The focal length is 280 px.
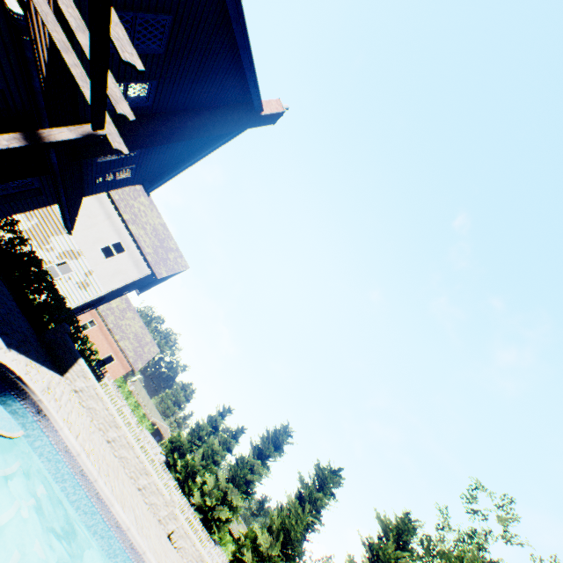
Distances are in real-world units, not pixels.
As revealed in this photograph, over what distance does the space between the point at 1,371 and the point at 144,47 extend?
8178 millimetres

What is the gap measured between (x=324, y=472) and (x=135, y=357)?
27984 millimetres

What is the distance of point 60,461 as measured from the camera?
23.4 feet

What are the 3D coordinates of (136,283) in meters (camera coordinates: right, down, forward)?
(-12.16, 0.18, 23.66)

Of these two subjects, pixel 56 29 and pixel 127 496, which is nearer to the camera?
pixel 56 29

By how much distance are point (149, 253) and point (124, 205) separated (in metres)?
4.15

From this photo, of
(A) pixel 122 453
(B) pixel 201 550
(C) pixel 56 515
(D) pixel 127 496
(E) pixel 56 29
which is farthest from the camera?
(B) pixel 201 550

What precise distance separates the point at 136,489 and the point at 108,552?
518 cm

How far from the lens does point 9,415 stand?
257 inches

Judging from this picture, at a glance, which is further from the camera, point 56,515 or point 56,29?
point 56,515

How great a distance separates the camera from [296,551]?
69.5 feet

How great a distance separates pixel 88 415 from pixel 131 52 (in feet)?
43.5

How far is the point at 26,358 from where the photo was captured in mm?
7879

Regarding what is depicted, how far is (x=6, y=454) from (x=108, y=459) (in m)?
4.67

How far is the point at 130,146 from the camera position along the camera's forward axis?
948 cm

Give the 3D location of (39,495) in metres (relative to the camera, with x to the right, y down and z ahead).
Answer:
(-5.88, 5.20, 6.83)

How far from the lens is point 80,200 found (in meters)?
12.0

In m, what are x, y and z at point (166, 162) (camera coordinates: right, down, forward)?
(-5.42, -5.63, 13.29)

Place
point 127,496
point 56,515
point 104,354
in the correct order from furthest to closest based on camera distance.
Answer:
point 104,354 → point 127,496 → point 56,515

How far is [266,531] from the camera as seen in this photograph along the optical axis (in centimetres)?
2111

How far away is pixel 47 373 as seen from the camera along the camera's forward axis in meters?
9.07

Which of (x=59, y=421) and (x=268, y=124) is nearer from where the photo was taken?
(x=59, y=421)

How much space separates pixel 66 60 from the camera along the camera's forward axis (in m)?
3.91
